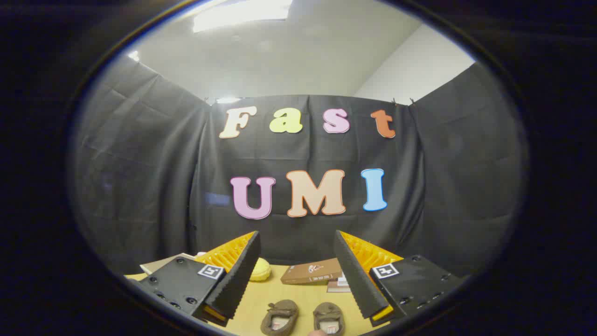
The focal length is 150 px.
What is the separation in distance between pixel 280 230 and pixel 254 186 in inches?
14.25

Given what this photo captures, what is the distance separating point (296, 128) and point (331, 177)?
473 millimetres

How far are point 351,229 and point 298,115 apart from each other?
3.300 ft

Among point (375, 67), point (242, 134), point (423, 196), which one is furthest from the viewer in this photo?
point (375, 67)

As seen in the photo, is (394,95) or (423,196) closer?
(423,196)

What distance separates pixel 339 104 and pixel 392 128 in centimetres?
47.3

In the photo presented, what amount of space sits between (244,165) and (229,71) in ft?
5.931

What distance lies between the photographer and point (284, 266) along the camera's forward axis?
2.279 ft

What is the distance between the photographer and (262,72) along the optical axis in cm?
173.4

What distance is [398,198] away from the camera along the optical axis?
0.844 meters

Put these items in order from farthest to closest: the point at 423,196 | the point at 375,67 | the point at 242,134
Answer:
the point at 375,67
the point at 242,134
the point at 423,196

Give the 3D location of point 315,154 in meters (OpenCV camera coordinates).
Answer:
(0.087, -0.149, 1.002)

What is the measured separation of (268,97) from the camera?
1.173 m

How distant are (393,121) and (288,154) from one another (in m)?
0.892

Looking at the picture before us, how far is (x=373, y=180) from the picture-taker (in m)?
0.922

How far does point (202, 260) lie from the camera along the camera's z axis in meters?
0.078

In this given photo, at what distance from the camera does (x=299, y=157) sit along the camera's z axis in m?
0.999

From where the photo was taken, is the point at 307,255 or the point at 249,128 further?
the point at 249,128

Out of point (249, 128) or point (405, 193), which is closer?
point (405, 193)

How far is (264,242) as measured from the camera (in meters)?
0.872

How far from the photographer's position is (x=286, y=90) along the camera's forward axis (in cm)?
214.5

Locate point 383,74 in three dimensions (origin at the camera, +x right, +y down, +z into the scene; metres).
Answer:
(1.066, -1.480, 1.365)

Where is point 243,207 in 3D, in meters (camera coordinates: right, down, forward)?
(-0.386, 0.253, 0.935)
